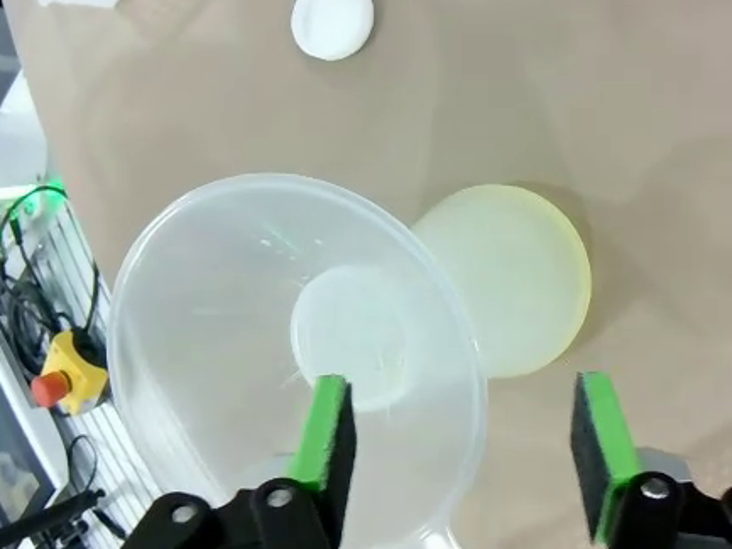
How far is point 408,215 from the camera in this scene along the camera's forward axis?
0.36 meters

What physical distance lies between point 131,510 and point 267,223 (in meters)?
0.74

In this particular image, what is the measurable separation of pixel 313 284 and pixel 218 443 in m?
0.06

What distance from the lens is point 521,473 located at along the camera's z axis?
1.126 ft

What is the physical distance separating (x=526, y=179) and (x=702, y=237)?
100mm

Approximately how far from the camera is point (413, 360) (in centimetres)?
17.6

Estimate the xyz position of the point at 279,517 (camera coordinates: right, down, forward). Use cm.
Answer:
(-1.6, 4.3, 10.2)

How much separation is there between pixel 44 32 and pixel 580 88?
20.51 inches

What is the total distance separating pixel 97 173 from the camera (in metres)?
0.50

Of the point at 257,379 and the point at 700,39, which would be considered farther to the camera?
the point at 700,39

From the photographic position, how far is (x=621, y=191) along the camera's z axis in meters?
0.30

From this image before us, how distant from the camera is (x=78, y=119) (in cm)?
50.6

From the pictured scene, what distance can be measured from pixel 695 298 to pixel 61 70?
559 mm

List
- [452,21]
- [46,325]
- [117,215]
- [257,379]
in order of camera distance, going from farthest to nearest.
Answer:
[46,325], [117,215], [452,21], [257,379]

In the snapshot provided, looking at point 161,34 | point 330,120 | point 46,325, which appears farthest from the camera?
point 46,325

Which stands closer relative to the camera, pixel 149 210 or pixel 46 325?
pixel 149 210

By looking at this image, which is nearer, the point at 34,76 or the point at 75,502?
the point at 34,76

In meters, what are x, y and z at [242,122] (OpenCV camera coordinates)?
(-0.087, -0.104, 0.413)

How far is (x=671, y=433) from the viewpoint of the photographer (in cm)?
29.8

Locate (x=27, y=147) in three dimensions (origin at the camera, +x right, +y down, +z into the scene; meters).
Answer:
(-0.447, -0.159, 0.711)

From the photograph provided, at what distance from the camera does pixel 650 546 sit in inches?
3.42

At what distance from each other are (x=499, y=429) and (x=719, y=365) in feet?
0.43

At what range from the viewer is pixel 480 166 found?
0.34 m
